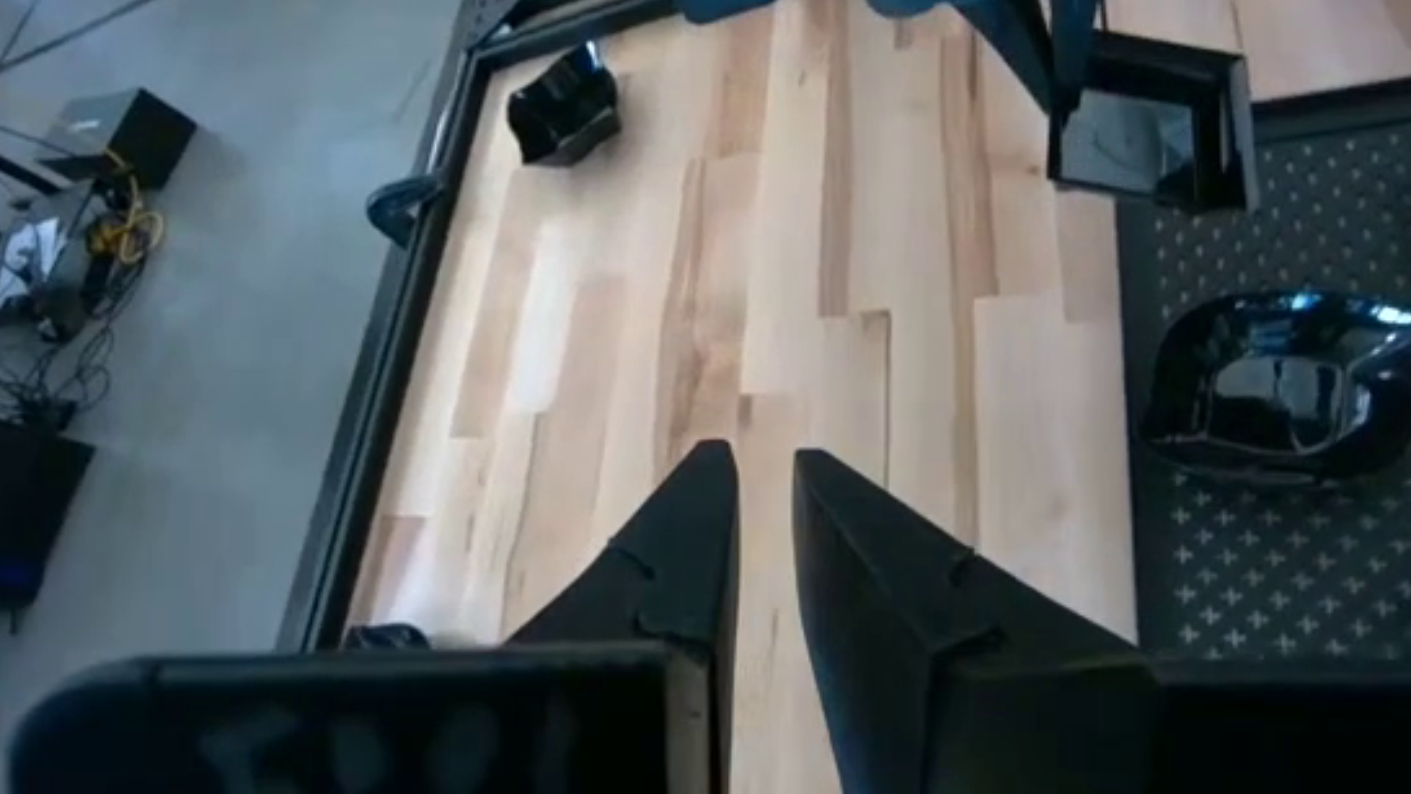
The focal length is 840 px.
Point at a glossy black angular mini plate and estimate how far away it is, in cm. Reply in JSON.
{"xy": [562, 109], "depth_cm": 61.5}
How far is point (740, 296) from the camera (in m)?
0.513
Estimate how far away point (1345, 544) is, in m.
0.324
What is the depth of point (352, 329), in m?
2.107
